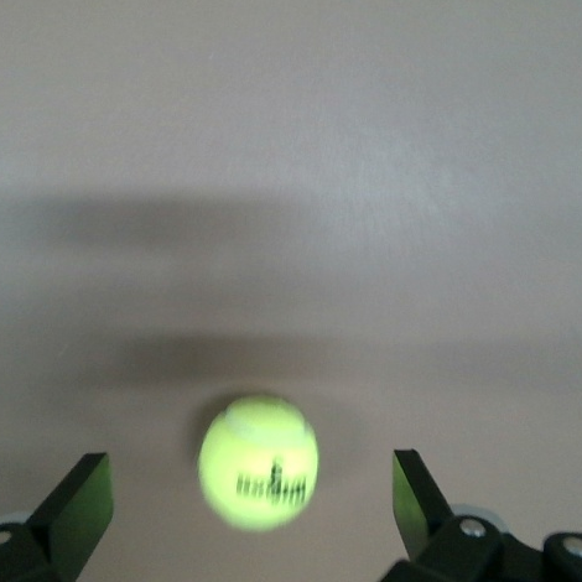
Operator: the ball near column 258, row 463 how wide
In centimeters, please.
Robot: 7 centimeters
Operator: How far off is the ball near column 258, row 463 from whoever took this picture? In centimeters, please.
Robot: 25 centimeters
